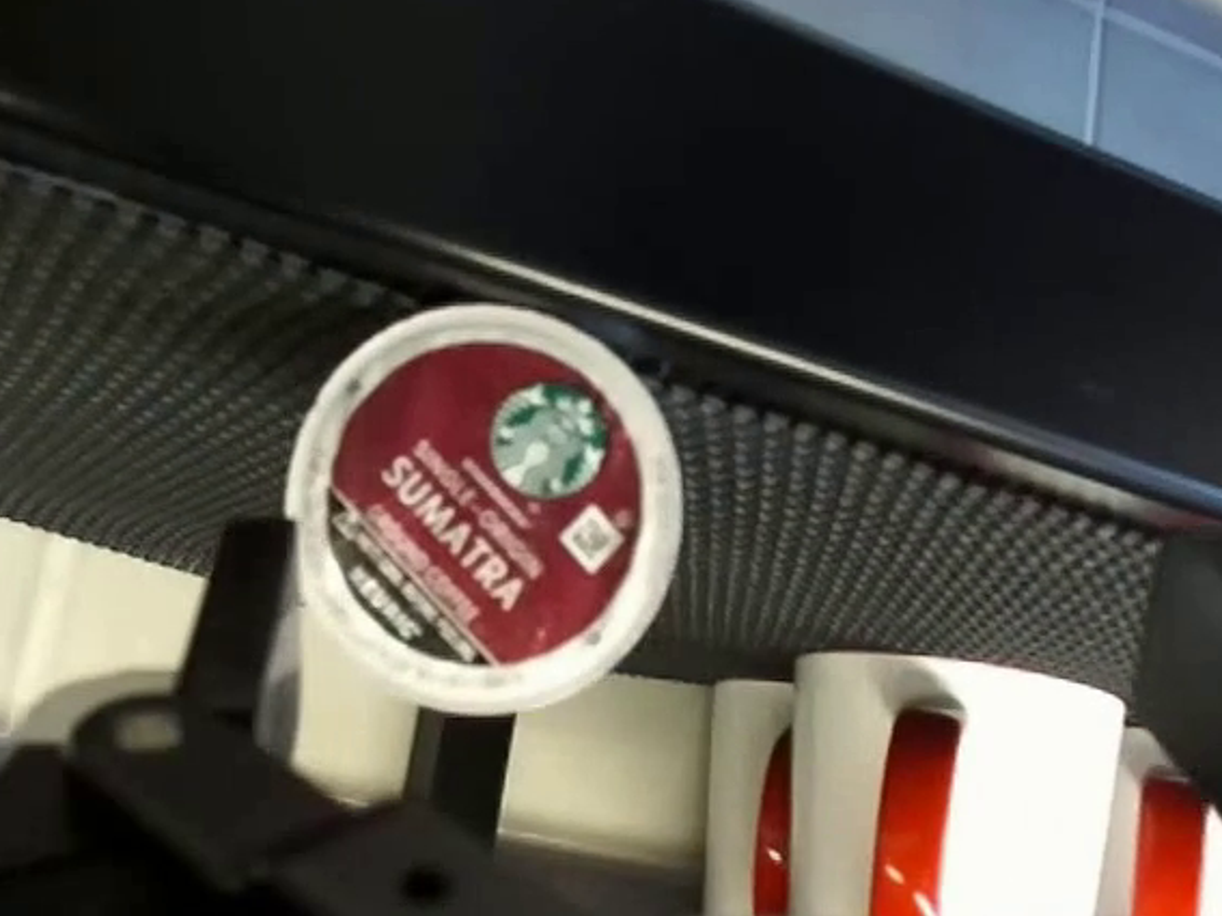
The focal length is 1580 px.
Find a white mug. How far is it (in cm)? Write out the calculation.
Position in the image: (949, 751)
Endpoints: (791, 785), (1107, 808)
Size in pixels = sqrt((1107 - 791)^2 + (808 - 785)^2) = 317 px
Physical size: about 8.2 cm
Distance = focal length * physical size / size in pixels = 1580 * 8.2 / 317 = 40.9 cm
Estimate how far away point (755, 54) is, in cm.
20.9
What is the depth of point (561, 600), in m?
0.194
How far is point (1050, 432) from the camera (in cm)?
22.2
